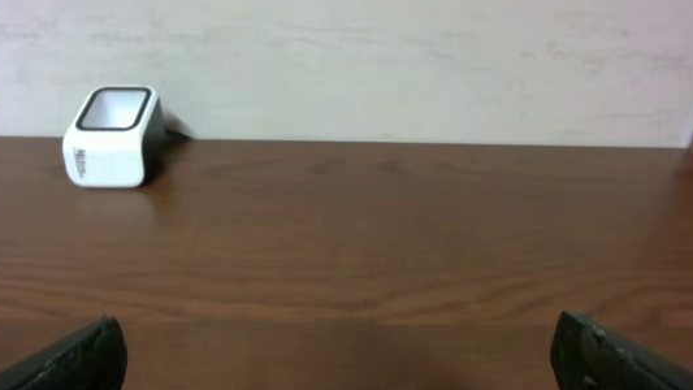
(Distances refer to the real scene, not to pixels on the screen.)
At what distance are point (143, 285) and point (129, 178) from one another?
0.176 m

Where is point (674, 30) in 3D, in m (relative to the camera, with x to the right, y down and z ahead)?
(0.434, -0.218, 0.571)

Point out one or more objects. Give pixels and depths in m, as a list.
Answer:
- scanner (112, 138): 0.454 m

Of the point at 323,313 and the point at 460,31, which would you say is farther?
the point at 460,31

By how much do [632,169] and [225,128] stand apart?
22.44 inches

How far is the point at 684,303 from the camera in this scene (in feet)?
1.174

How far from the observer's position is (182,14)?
0.531 metres

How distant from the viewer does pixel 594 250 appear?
0.418 m

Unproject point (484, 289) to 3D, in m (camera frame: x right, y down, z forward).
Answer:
(0.117, 0.080, 0.361)

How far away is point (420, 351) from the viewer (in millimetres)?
301

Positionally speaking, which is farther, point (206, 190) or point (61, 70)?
point (61, 70)

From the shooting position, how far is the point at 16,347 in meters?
0.283

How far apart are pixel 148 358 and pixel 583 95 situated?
2.054 feet

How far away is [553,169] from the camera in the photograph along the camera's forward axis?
0.574 metres

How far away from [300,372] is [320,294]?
76 mm

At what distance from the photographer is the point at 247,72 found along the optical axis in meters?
0.570

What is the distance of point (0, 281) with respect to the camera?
13.31 inches

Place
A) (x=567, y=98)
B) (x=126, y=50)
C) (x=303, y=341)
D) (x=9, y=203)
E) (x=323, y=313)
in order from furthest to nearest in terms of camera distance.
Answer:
1. (x=567, y=98)
2. (x=126, y=50)
3. (x=9, y=203)
4. (x=323, y=313)
5. (x=303, y=341)
